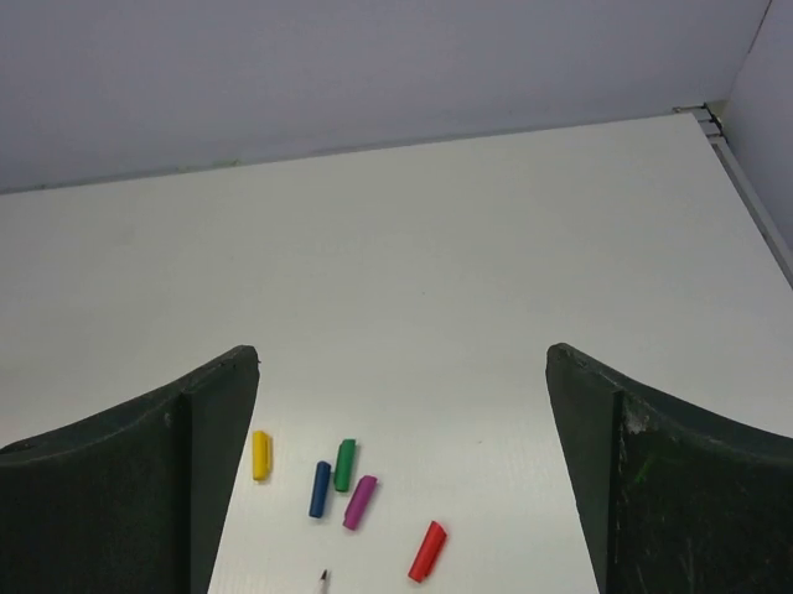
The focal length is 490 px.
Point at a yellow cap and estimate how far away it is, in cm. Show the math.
Position in the image: (263, 442)
Edge pixels: (262, 432), (262, 479)
Span in the image = 479 - 432 = 47 px
True span ≈ 3.9 cm
Depth = focal length × true span / span in the image = 490 × 3.9 / 47 = 40.7 cm
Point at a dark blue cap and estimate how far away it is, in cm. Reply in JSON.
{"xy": [324, 469], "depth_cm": 39.2}
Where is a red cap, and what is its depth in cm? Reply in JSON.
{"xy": [425, 559], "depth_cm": 34.5}
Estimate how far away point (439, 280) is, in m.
0.502
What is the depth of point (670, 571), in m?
0.082
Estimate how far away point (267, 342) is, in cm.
48.8
